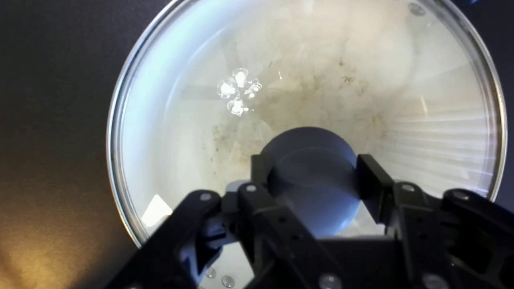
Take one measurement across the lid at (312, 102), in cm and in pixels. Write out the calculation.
Real span: about 26.1 cm
Edge pixels: (108, 129), (497, 78)
Span in the image = sqrt((497 - 108)^2 + (129 - 78)^2) = 392 px
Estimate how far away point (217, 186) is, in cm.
25.3
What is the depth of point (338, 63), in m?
0.239
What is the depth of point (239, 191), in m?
0.123
